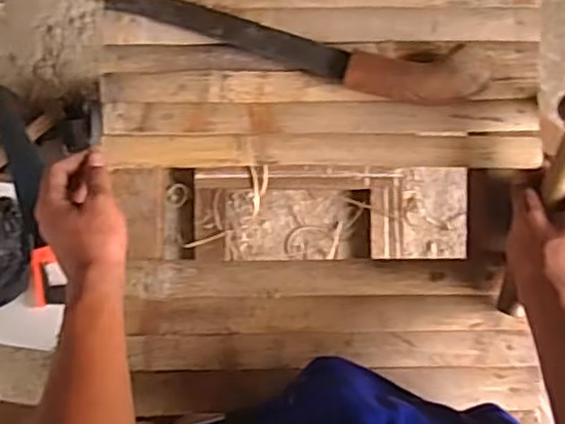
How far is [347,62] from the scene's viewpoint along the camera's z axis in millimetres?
634

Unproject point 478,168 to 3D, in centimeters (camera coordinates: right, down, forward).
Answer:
(18.7, -4.1, 66.4)

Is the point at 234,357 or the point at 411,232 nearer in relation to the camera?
the point at 234,357

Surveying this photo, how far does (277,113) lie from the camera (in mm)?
656

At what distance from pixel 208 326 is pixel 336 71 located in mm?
263

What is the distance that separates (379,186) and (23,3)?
2.667ft

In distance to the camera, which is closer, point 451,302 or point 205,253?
point 451,302

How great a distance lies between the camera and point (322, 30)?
66.0cm

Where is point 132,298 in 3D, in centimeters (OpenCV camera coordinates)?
(-13.8, 7.9, 62.9)

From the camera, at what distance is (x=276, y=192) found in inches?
55.05

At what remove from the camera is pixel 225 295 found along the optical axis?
24.63 inches

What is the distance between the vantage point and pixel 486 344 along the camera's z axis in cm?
62.8

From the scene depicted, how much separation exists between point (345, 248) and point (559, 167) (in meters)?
0.81

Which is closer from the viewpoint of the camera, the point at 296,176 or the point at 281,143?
the point at 281,143

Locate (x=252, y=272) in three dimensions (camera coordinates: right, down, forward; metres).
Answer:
(-0.028, 0.056, 0.631)

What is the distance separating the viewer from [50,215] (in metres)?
0.56

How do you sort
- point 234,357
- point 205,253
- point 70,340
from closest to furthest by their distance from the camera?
point 70,340 < point 234,357 < point 205,253

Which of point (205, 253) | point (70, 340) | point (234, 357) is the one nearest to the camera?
point (70, 340)

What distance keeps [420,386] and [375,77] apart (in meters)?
0.28

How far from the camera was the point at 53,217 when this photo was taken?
55.9cm

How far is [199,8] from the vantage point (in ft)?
2.16

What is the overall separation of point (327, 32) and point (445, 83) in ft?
0.40

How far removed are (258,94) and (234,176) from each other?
2.402 ft
